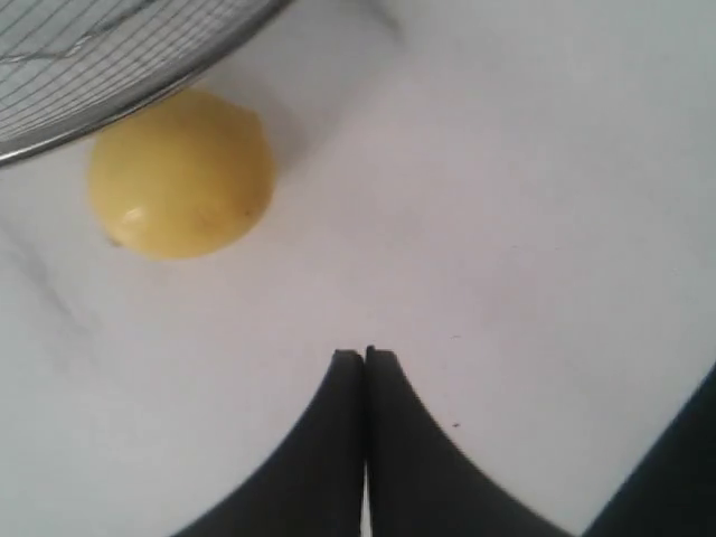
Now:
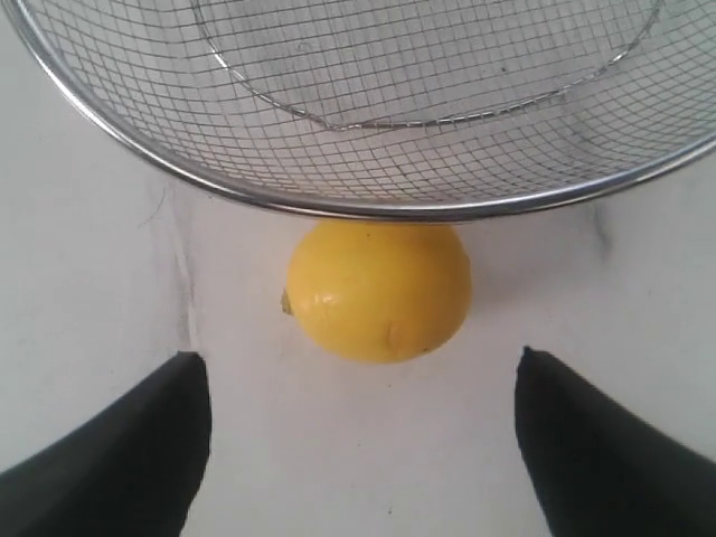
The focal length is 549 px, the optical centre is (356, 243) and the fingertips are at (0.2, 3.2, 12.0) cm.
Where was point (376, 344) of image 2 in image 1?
[199, 230]
